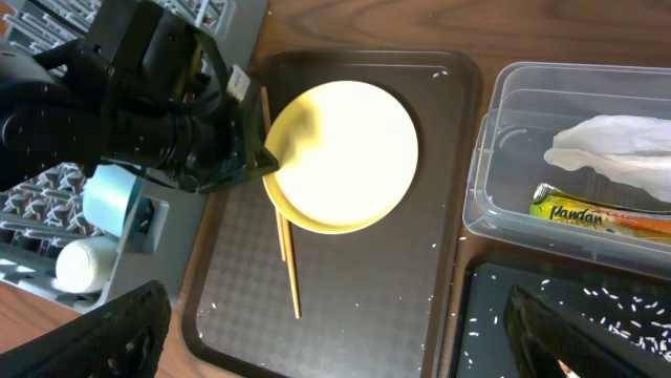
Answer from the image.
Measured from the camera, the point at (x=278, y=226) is 16.4 inches away.
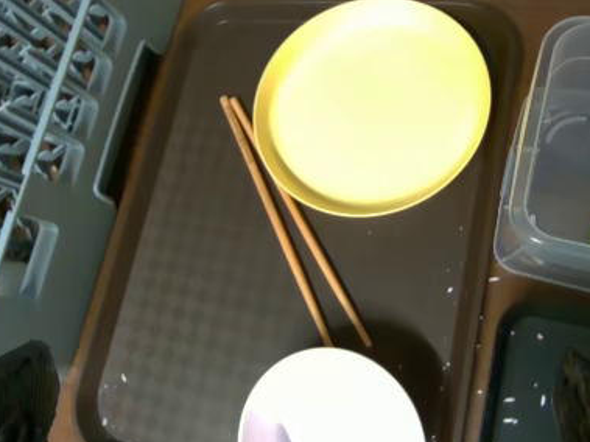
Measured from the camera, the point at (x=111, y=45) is 17.0 inches away.
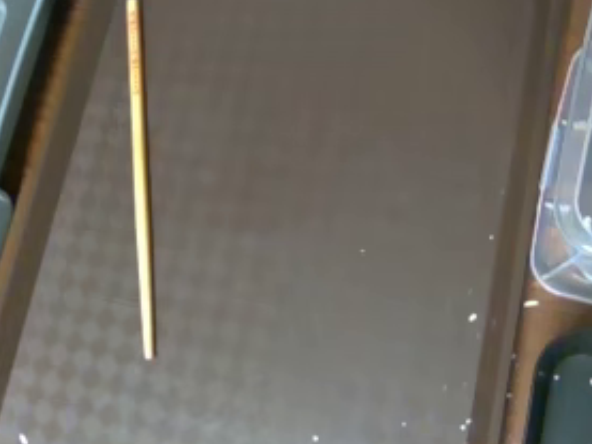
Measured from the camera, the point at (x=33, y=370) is 16.6 inches away.
